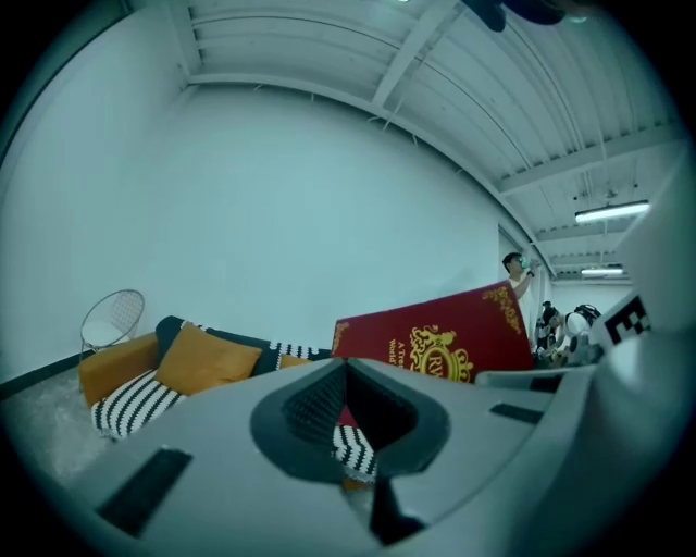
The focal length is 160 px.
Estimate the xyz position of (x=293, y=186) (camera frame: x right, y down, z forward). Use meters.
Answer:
(-0.376, -0.644, 1.028)

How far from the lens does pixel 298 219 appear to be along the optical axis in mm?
1034

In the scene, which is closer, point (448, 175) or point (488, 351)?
point (488, 351)

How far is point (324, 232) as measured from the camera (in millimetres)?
1083

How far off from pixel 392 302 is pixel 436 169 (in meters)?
1.54

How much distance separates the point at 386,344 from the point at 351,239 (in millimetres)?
998

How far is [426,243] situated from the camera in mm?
1343

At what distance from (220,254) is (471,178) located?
278.3cm

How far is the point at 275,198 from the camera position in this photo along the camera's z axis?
3.253ft

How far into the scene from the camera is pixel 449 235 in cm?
144.3

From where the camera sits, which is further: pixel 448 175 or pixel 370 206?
pixel 448 175

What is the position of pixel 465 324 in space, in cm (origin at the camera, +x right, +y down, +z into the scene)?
(13.3, 5.2, 15.7)

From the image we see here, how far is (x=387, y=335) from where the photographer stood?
213 mm

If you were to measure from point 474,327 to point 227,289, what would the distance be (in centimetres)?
114.3

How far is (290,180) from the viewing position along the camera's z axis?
102.5cm

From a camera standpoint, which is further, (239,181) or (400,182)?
(400,182)

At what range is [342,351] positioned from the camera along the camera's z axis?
24.9cm

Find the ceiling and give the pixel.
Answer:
[435,65]
